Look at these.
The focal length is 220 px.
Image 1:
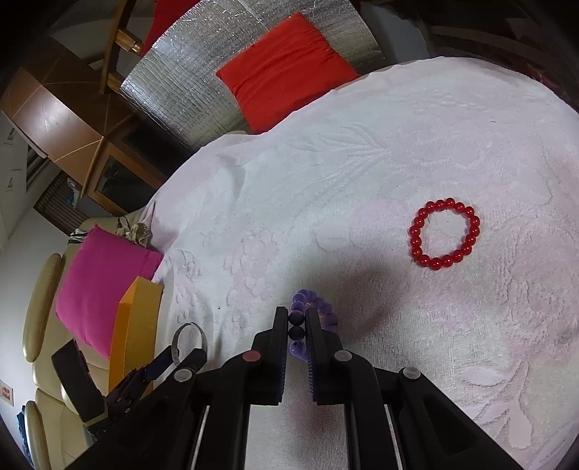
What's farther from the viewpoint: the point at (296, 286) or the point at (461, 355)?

the point at (296, 286)

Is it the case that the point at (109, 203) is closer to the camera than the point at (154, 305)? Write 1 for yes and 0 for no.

0

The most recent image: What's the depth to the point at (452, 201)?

5.7 inches

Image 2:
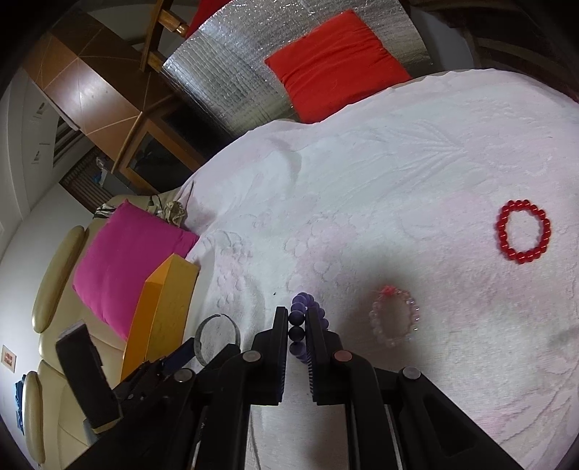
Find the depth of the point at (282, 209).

13.7 inches

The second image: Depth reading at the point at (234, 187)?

21.8 inches

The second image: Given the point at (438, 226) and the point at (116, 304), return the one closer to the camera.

the point at (438, 226)

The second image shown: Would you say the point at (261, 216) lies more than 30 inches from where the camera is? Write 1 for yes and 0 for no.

0

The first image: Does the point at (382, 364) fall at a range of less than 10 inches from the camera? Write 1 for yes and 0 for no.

1

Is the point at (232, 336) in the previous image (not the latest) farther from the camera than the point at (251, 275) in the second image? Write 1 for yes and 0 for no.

0

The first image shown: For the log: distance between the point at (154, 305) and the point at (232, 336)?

10.3 inches

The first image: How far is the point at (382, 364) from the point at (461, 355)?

2.2 inches

